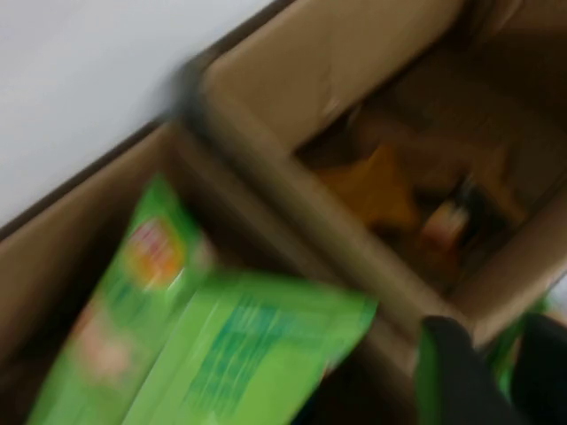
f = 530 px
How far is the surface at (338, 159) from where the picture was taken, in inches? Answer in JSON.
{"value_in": 18.4}
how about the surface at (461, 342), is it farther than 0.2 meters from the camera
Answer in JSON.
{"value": false}
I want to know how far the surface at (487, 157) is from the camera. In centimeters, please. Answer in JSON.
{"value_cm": 46.6}
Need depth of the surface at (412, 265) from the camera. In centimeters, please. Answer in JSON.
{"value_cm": 42.9}
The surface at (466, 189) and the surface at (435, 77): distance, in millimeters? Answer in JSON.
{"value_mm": 117}
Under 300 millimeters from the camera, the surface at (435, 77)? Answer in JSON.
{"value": false}
